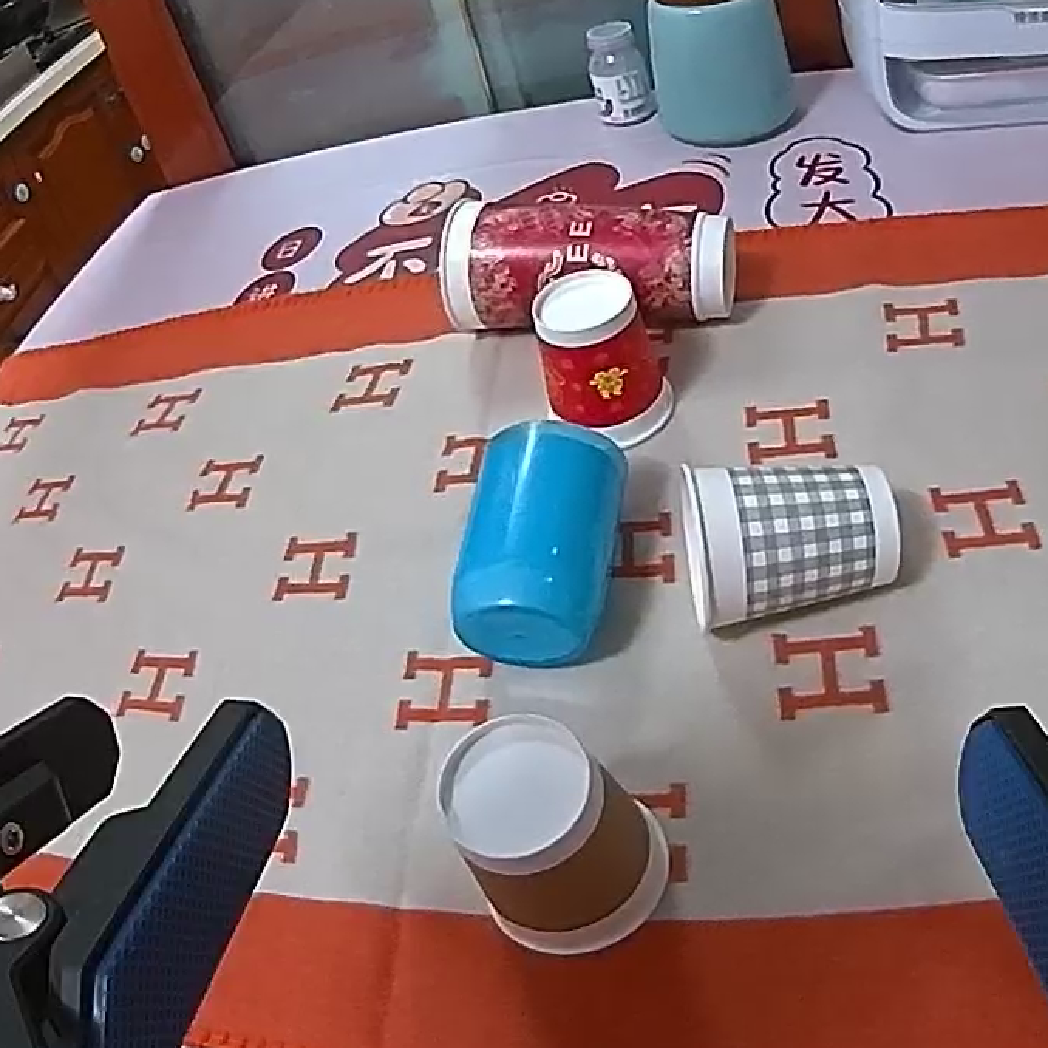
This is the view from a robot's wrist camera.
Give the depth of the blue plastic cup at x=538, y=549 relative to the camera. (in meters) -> 0.439 meters
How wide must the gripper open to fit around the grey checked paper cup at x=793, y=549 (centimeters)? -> 6.8 centimeters
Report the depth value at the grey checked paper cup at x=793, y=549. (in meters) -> 0.413 meters
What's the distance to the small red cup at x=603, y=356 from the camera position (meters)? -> 0.521 meters
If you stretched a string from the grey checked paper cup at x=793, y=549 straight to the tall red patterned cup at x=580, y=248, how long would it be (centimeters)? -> 26.9 centimeters
